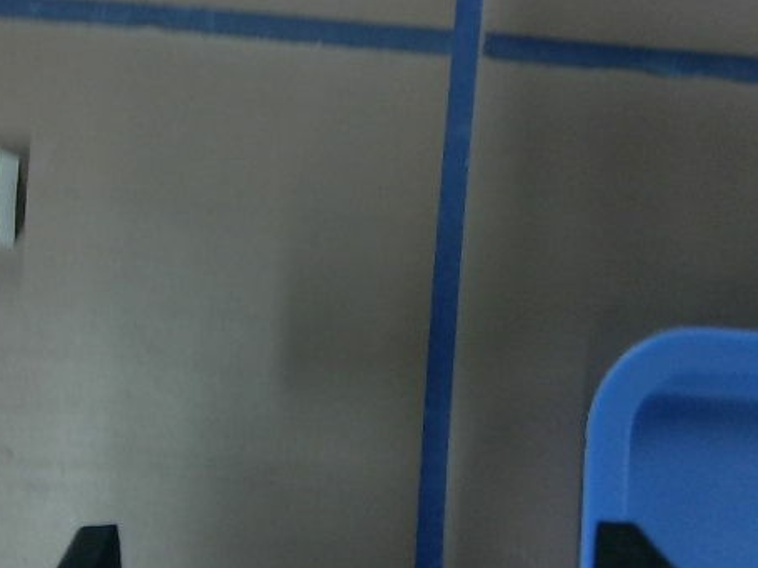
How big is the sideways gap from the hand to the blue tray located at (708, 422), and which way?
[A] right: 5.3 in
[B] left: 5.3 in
A
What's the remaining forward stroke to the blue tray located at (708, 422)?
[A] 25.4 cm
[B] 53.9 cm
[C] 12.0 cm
C
